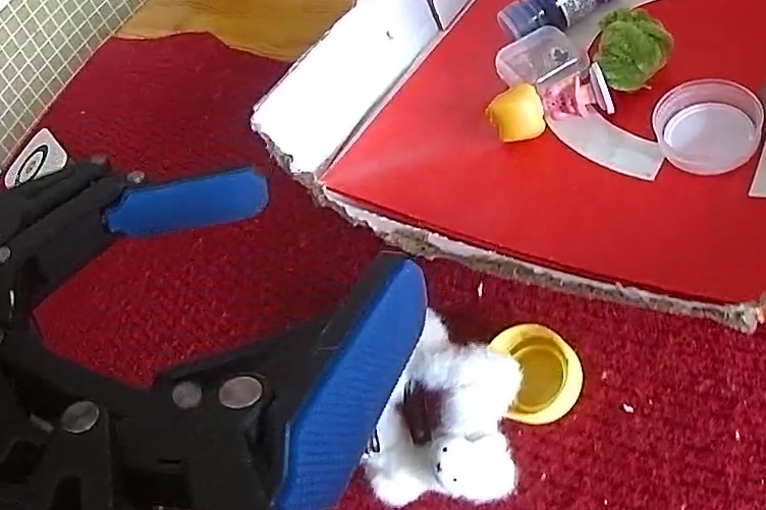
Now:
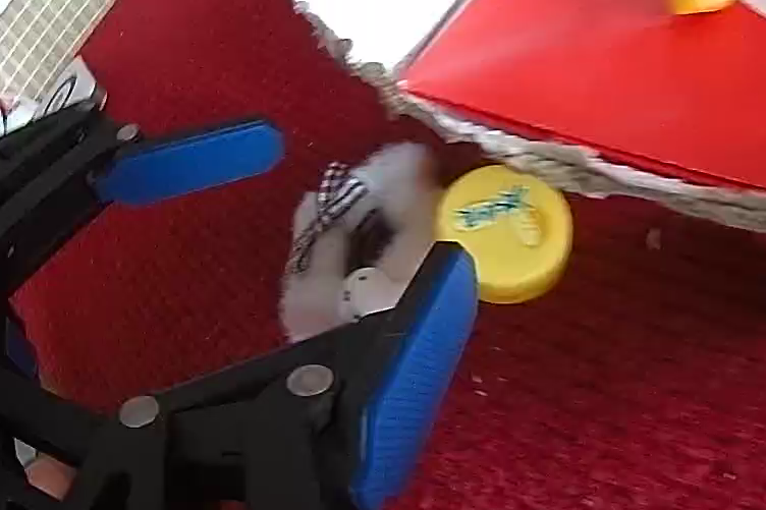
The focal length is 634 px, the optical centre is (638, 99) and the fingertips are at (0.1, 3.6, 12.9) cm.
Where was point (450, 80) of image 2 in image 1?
[355, 181]
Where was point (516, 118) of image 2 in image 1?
[396, 209]
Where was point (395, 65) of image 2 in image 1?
[318, 168]
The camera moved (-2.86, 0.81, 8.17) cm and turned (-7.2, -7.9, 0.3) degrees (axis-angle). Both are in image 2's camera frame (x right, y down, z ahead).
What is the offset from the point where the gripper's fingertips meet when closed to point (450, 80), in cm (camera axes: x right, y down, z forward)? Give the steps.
In image 1: (355, 181)
Lens distortion: too large to triangulate
Depth by eye ≈ 17.8 cm
Right of the camera ≈ -5.5 cm
Down from the camera ≈ -0.5 cm
Offset = (right, down, depth) - fingertips = (-5.5, -0.5, 17.8) - (0.1, 3.6, 12.9) = (-5.6, -4.1, 4.9) cm
Would the fingertips close on that exact spot? no
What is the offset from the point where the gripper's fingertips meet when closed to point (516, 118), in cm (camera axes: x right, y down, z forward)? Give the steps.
In image 1: (396, 209)
Lens distortion: too large to triangulate
Depth by eye ≈ 16.2 cm
Right of the camera = (x - centre x) · depth / focal length = (516 - 638) · 16.2 / 634 = -3.1 cm
Down from the camera = (y - centre y) · depth / focal length = (118 - 99) · 16.2 / 634 = 0.5 cm
Offset = (right, down, depth) - fingertips = (-3.1, 0.5, 16.2) - (0.1, 3.6, 12.9) = (-3.2, -3.1, 3.3) cm
Would the fingertips close on that exact spot? no
